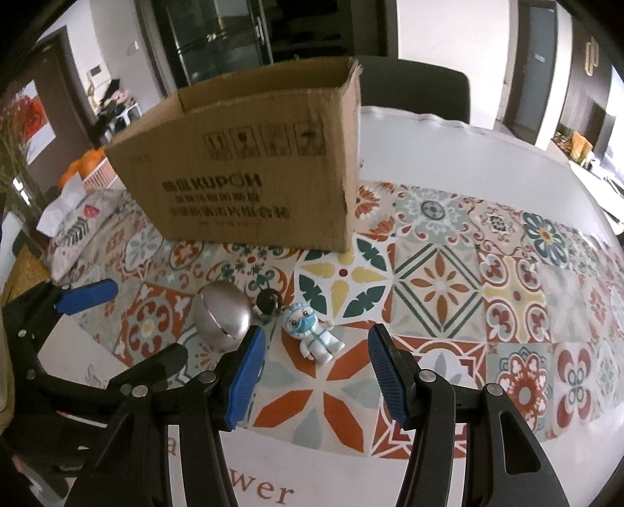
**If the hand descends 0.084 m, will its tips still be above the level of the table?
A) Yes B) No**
B)

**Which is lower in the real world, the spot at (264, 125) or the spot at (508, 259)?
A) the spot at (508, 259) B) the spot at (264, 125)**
A)

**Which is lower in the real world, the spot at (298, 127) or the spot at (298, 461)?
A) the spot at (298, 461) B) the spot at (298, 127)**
A)

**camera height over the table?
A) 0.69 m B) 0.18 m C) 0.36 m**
B)

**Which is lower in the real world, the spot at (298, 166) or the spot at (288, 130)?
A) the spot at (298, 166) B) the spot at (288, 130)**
A)

